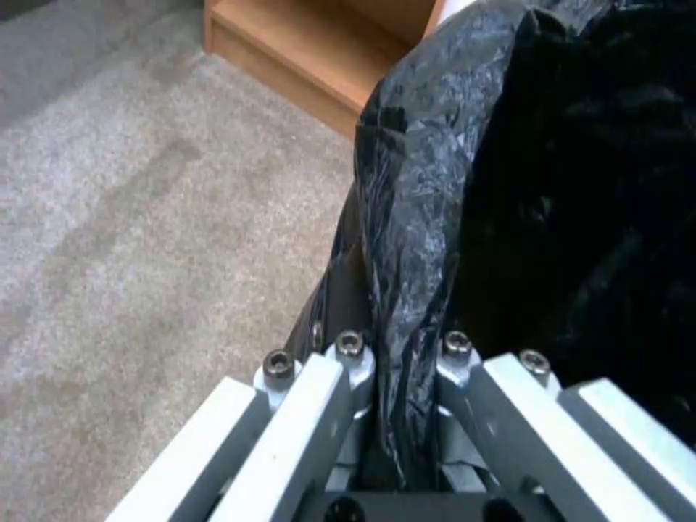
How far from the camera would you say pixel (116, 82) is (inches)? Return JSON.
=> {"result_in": 22.3}
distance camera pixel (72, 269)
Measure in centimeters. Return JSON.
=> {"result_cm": 39.8}
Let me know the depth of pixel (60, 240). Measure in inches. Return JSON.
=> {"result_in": 16.1}
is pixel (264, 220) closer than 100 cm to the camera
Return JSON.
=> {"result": true}
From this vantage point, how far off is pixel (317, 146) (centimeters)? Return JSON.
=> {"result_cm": 65.0}
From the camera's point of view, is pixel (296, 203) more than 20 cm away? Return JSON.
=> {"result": true}
